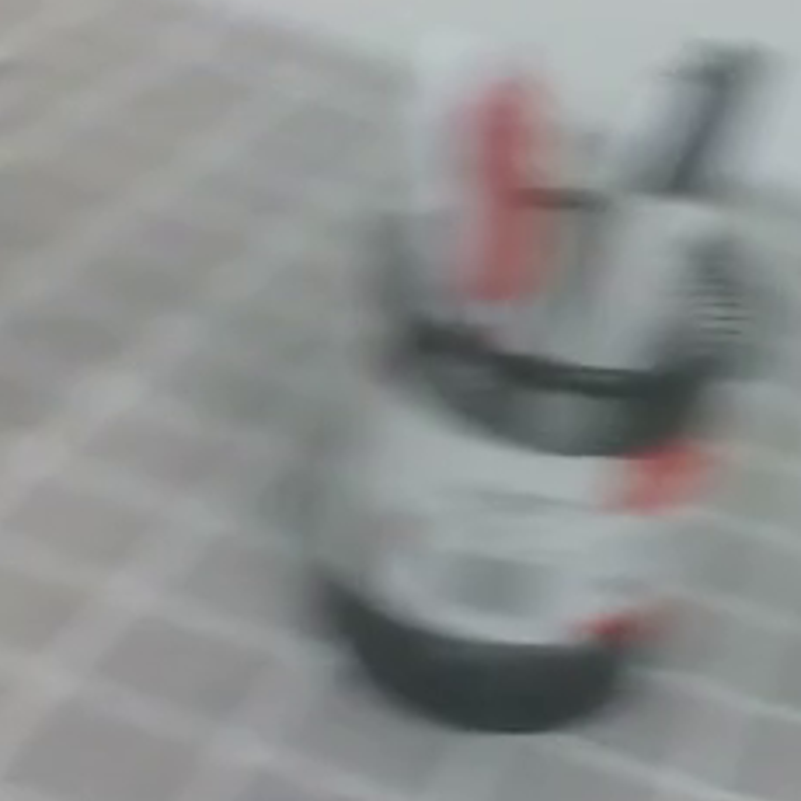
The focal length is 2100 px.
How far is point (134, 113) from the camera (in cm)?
74.4
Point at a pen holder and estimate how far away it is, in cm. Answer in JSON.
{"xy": [513, 468], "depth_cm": 45.4}
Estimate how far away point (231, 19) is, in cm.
83.8
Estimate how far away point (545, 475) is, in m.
0.45
